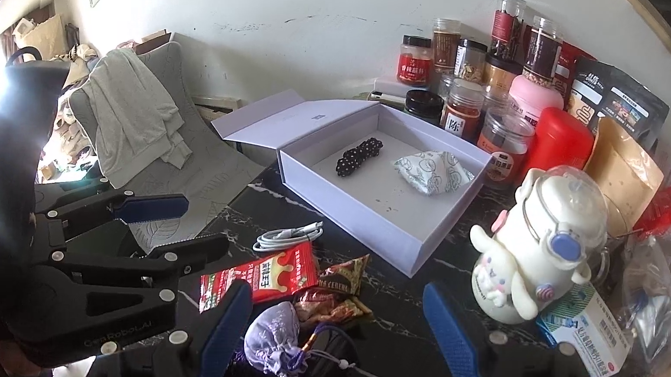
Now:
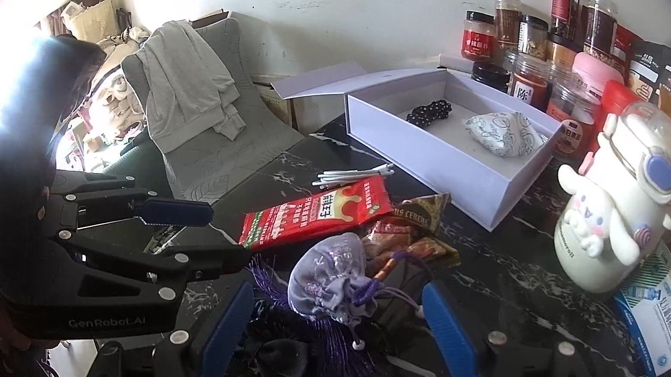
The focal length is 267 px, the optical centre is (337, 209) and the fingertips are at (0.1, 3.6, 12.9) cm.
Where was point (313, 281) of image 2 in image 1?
[260, 349]
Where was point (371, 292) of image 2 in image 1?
[300, 360]
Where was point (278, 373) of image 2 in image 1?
out of view
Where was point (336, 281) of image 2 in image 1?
[275, 353]
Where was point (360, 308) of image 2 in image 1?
[295, 370]
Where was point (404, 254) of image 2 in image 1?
[326, 323]
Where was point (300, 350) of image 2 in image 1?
out of view
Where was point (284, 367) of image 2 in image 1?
out of view
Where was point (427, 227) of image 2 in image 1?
[347, 292]
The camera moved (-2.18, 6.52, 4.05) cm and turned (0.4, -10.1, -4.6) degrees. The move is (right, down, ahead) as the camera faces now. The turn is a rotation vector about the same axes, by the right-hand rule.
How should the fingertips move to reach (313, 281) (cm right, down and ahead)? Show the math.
Match in image 1: (260, 349)
Lens distortion: too large to triangulate
Depth by eye ≈ 14.7 cm
Right of the camera ≈ -1.4 cm
Down from the camera ≈ 4.1 cm
Offset = (right, down, depth) − fingertips = (-1.4, 4.1, 14.7) − (0.1, 3.6, 12.9) = (-1.5, 0.5, 1.8) cm
If I closed now, would that point be between the fingertips? no
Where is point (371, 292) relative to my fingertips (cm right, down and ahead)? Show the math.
Match in image 1: (300, 360)
Lens distortion: too large to triangulate
Depth by eye ≈ 12.4 cm
Right of the camera = (x − centre x) × depth ÷ focal length = (371 − 337) × 12.4 ÷ 267 = 1.6 cm
Down from the camera = (y − centre y) × depth ÷ focal length = (292 − 209) × 12.4 ÷ 267 = 3.9 cm
Offset = (right, down, depth) − fingertips = (1.6, 3.9, 12.4) − (0.1, 3.6, 12.9) = (1.5, 0.3, -0.5) cm
If I closed now, would that point be between the fingertips? yes
